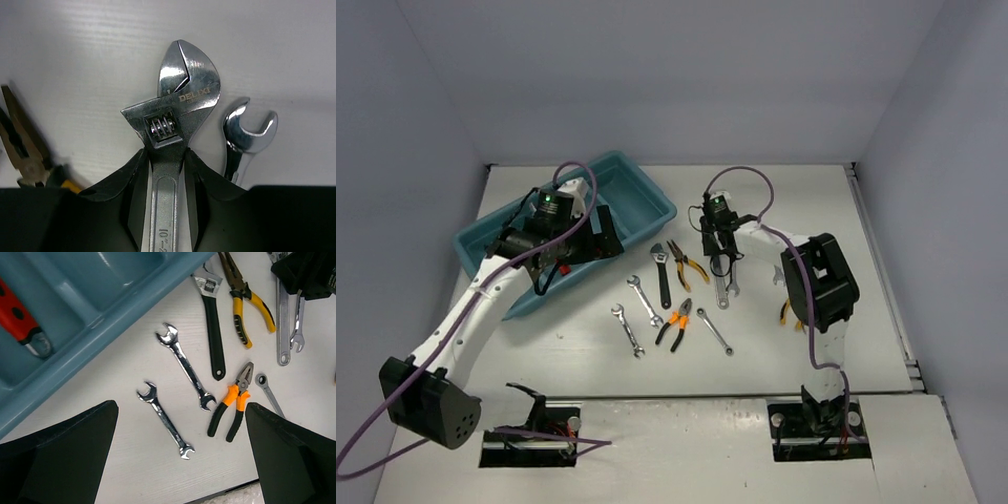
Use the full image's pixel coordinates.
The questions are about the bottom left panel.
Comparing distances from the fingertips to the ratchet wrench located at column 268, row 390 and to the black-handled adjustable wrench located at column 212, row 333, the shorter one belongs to the black-handled adjustable wrench.
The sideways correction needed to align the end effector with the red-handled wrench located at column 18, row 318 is 17.7 cm left.
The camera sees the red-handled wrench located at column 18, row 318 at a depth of 24.6 cm.
